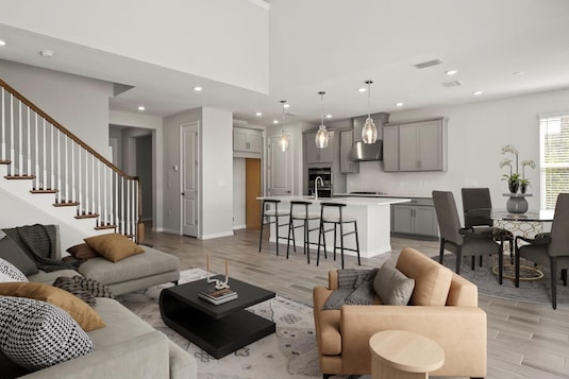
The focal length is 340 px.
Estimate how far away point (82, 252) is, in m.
3.54
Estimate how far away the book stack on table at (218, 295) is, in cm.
254.5
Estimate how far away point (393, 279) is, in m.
2.02
